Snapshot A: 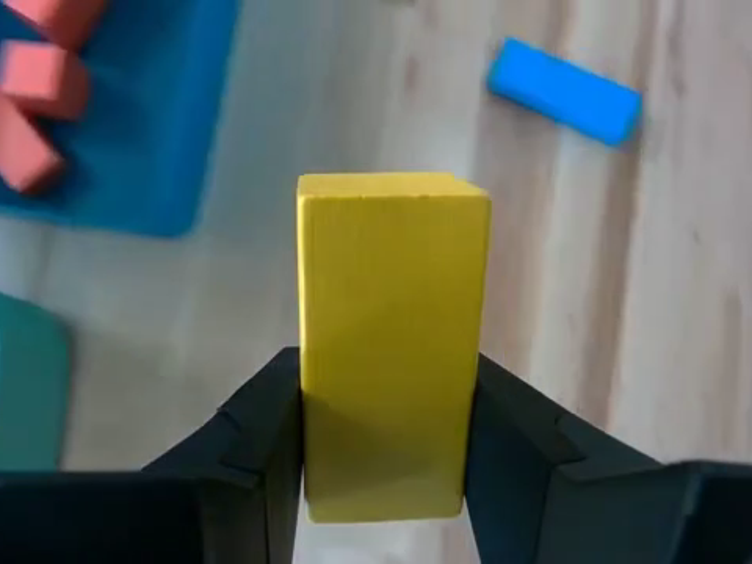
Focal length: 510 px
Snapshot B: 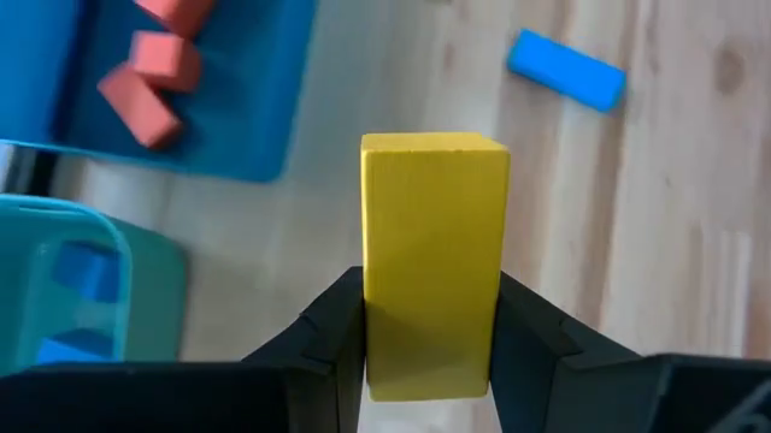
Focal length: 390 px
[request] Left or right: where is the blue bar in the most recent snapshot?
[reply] right
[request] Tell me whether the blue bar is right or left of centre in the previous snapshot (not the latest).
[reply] right
